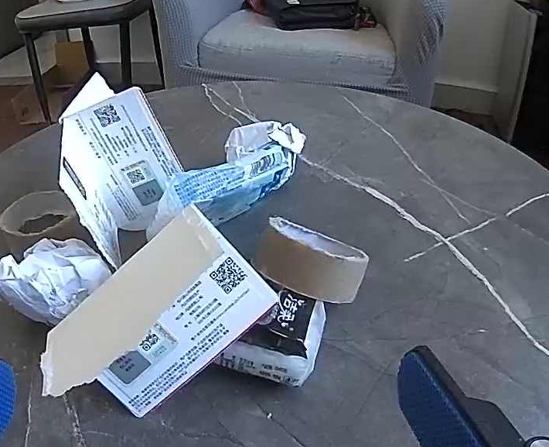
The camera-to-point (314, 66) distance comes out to 106.2 centimetres.
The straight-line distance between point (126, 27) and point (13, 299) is 125.4 centimetres.
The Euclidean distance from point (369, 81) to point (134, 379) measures 101.4 centimetres.
